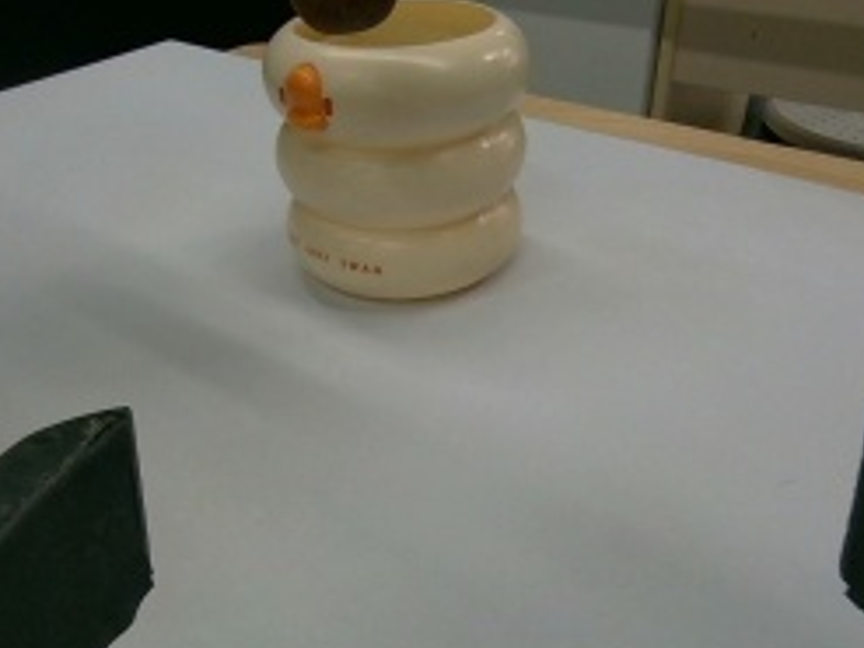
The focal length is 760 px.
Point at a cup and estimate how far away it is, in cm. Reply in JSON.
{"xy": [397, 96], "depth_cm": 26.0}
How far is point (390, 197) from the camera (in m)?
0.28
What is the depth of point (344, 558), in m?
0.21
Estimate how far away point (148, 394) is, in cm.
27.6
